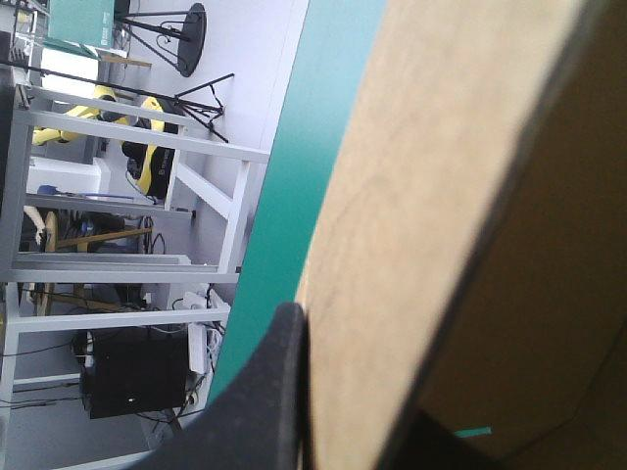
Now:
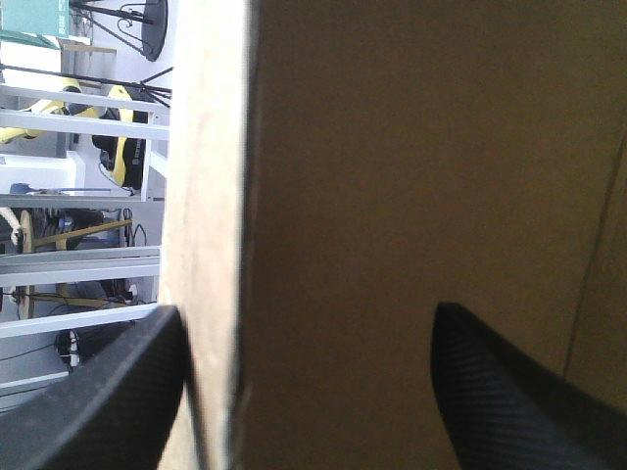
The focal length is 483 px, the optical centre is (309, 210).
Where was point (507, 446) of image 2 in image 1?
on the gripper
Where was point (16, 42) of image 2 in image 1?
[57, 49]
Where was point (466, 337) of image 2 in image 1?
on the gripper
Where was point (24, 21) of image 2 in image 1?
[67, 30]
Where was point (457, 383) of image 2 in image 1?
on the gripper
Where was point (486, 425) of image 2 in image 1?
on the gripper
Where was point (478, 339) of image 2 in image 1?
on the gripper
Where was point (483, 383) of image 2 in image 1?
on the gripper
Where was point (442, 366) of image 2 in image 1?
on the gripper
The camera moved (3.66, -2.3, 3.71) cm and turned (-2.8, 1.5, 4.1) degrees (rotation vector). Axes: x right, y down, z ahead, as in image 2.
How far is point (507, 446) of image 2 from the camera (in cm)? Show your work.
Match in image 1: it moves with the camera, so can't triangulate
Estimated depth ≈ 8.1 cm
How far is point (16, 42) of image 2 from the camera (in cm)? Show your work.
Match in image 1: (57, 49)
Lens distortion: small
Without the rotation = (57, 49) rotated by (2.8, -1.5, -4.1) degrees = (24, 39)
Disparity in x = 24 − 16 = 8 px, too small to triangulate
Estimated depth ≈ 328.4 cm
